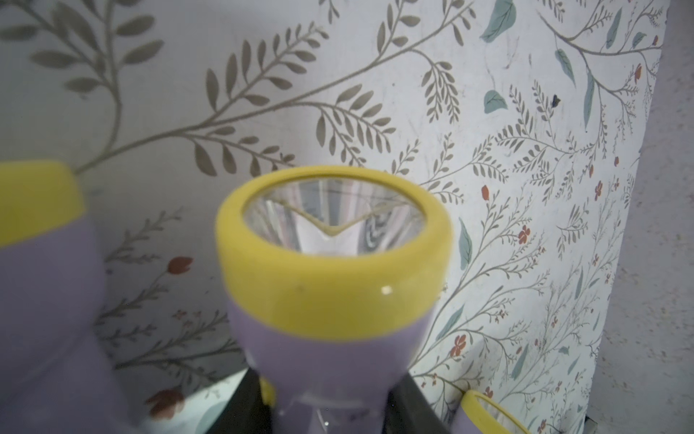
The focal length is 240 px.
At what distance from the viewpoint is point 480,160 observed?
13.7cm

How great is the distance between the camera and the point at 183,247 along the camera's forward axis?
0.250ft

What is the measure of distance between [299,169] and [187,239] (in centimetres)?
4.3

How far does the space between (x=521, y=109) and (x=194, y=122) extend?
176mm

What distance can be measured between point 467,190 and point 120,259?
154 millimetres

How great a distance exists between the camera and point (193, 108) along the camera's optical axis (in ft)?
0.238

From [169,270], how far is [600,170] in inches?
12.42

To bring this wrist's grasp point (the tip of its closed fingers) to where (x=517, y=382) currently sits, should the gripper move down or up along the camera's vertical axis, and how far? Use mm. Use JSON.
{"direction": "down", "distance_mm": 83}

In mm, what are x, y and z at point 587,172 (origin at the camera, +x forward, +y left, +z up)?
(198, -209, 32)

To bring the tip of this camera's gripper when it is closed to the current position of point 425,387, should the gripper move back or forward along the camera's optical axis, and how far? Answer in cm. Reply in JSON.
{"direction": "forward", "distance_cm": 5.3}

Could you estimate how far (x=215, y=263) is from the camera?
0.265 feet

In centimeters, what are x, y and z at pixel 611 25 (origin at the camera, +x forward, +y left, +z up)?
(17.7, -20.4, 12.8)

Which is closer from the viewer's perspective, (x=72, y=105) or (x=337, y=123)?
(x=72, y=105)

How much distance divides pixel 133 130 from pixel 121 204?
1.9 centimetres

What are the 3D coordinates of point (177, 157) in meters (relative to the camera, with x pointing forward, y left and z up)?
(0.072, 0.045, 0.016)

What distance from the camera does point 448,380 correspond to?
0.157 meters

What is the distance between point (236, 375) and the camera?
0.290ft

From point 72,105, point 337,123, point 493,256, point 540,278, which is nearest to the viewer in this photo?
point 72,105

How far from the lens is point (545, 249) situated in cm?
18.8

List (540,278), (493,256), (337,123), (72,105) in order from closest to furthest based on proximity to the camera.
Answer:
(72,105) → (337,123) → (493,256) → (540,278)

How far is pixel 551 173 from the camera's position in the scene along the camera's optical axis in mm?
174

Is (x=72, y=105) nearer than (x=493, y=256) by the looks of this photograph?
Yes

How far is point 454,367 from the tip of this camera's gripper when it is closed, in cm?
11.1

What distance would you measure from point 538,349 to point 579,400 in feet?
0.628

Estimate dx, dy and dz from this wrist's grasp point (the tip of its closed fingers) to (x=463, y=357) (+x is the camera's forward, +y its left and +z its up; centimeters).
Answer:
(6.6, -8.9, -3.9)

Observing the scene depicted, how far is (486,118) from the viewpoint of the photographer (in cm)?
13.4

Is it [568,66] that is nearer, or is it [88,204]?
[88,204]
